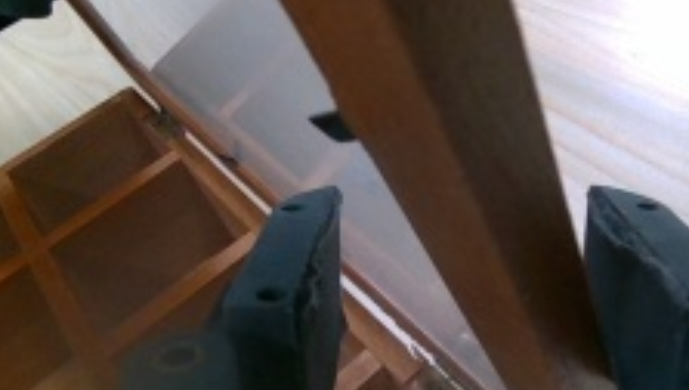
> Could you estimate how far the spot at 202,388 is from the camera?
approx. 6.3cm
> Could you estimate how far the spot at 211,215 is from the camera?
approx. 27.2cm
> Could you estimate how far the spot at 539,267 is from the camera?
approx. 6.9cm
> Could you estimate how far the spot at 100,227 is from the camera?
approx. 25.6cm
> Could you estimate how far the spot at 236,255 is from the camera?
approx. 21.7cm
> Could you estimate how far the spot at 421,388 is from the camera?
approx. 16.4cm
